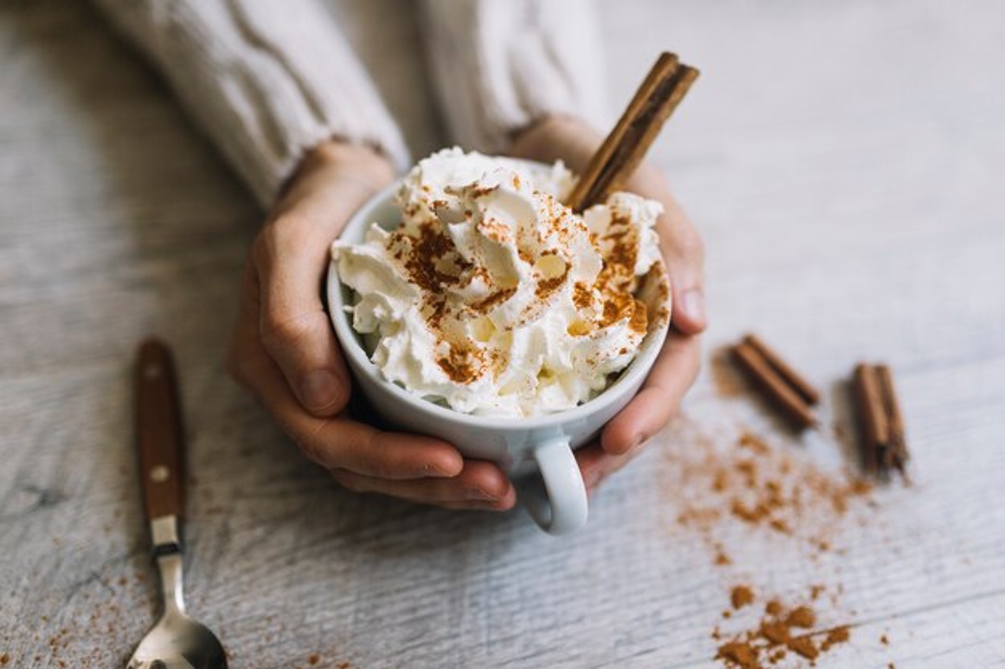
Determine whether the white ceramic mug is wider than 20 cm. no
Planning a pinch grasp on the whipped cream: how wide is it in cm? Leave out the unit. 10.6
